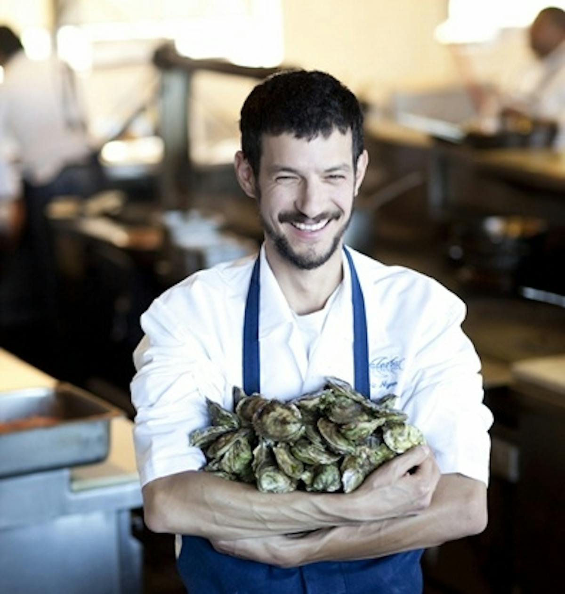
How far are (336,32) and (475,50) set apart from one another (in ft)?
3.25

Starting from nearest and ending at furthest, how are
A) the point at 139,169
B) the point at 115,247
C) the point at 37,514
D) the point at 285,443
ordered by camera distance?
1. the point at 285,443
2. the point at 37,514
3. the point at 115,247
4. the point at 139,169

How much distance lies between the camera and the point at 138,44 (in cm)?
751

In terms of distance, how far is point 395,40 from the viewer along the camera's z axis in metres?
8.45

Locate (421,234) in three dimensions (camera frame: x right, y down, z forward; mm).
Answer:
(526, -237, 4684)

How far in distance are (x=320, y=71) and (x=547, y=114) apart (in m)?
4.67

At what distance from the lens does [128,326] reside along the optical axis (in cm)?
432

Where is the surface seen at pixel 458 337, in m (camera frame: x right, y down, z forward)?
(0.25, 0.06, 1.72)

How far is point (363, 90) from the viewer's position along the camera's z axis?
705 centimetres

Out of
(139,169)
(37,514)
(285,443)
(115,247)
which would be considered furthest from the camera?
(139,169)

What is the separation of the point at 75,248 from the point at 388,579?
3412 mm

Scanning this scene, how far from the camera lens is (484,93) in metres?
7.64

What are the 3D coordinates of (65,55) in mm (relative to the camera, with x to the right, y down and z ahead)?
(-1282, -1428, 7301)

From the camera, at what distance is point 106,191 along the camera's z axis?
243 inches

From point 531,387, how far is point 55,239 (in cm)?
274

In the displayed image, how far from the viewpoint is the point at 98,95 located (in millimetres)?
7402

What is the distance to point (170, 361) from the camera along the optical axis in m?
1.67

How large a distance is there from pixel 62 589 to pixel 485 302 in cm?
168

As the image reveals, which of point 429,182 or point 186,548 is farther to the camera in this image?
point 429,182

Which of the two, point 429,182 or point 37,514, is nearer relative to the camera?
point 37,514

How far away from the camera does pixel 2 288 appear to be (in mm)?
6293

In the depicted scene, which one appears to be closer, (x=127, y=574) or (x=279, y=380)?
(x=279, y=380)

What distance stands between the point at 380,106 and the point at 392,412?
6.68m
